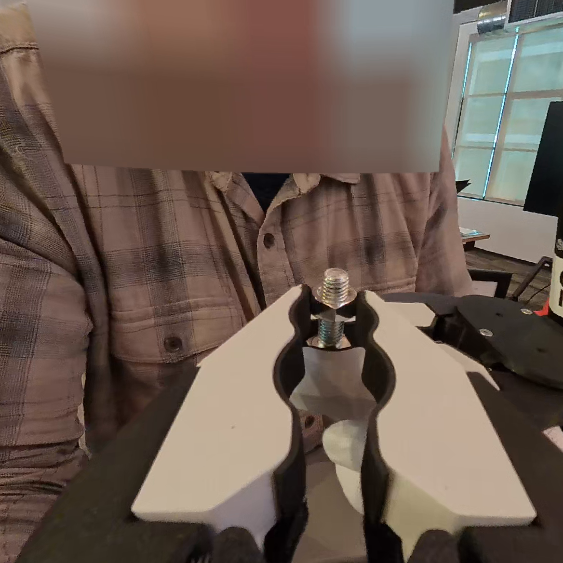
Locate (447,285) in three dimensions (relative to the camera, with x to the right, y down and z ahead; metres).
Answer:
(0.183, 0.006, 0.404)

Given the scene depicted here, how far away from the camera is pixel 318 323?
0.475 feet

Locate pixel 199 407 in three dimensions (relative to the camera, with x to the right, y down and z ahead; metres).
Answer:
(-0.017, 0.028, 0.083)

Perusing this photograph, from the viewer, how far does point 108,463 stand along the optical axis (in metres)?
0.072

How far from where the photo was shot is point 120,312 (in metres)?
0.321

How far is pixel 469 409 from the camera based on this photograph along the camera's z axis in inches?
2.97

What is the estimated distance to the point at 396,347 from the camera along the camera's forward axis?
0.097 meters

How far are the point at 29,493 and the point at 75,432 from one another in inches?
2.01

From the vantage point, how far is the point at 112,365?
338mm

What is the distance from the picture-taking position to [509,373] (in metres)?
0.140

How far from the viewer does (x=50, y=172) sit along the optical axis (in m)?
0.293

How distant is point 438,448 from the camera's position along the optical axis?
67mm

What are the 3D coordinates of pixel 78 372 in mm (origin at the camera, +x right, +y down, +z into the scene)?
(-141, 68, 292)
